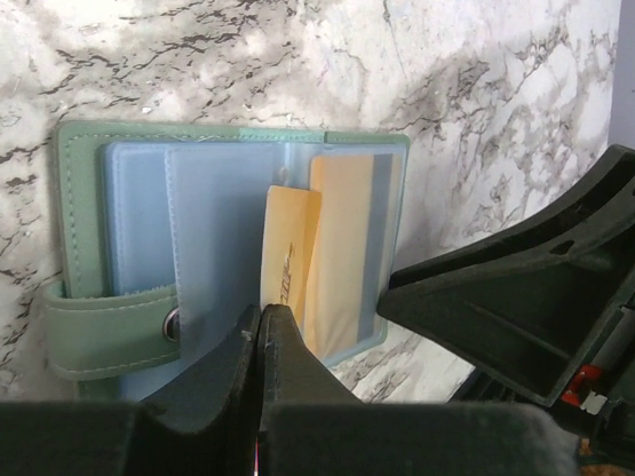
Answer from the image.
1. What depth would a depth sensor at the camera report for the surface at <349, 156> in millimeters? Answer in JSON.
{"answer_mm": 198}
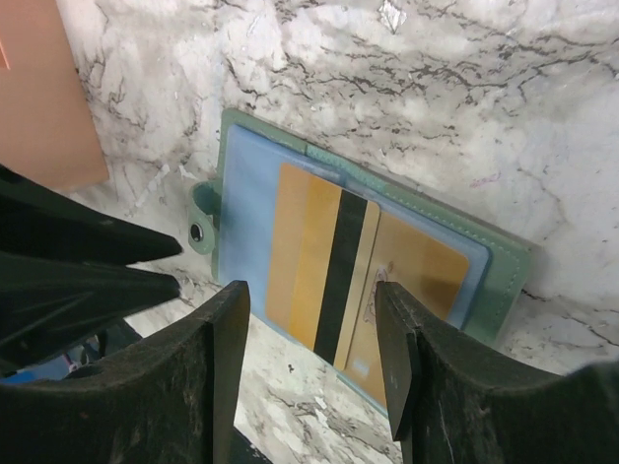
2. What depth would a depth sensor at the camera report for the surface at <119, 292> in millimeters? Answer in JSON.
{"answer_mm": 199}
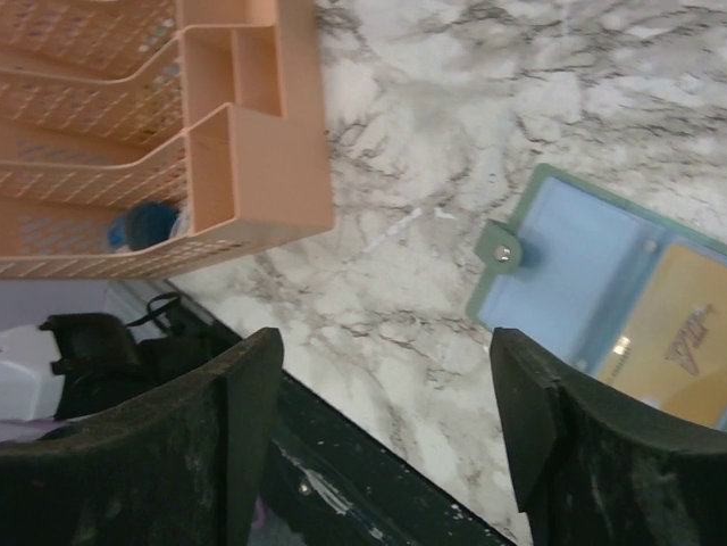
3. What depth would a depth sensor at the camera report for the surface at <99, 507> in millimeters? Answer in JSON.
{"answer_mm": 62}
